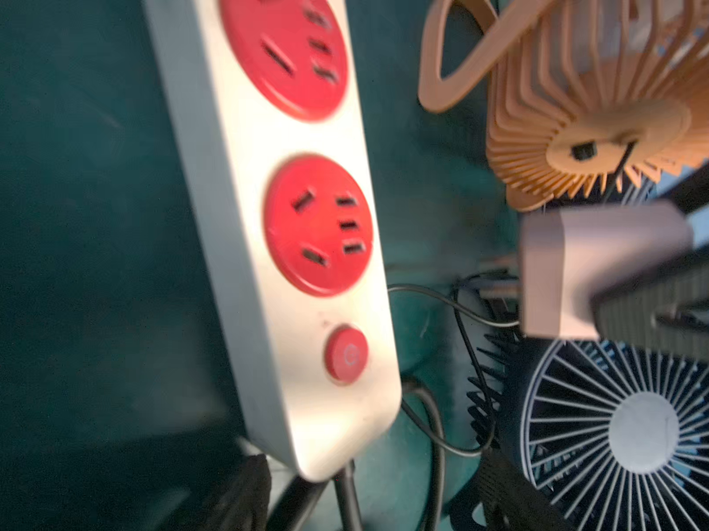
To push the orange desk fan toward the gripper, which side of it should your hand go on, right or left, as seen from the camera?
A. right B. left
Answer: A
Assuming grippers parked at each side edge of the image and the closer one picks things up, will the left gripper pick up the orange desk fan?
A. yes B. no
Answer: B
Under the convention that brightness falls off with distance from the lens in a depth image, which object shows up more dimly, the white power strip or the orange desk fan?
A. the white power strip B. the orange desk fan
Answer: B
